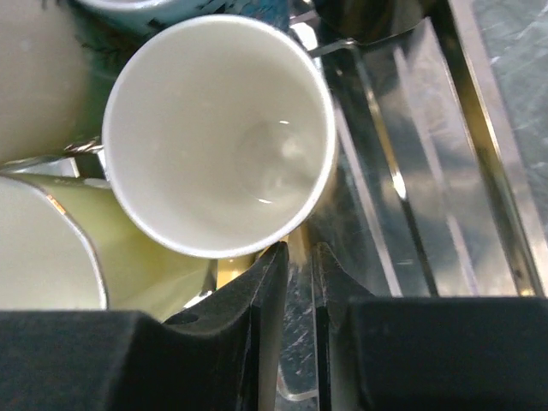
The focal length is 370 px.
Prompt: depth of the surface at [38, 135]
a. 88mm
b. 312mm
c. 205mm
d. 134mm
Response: d

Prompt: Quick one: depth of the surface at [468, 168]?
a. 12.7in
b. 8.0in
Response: b

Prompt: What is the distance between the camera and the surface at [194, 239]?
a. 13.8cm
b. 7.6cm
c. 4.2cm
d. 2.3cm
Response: a

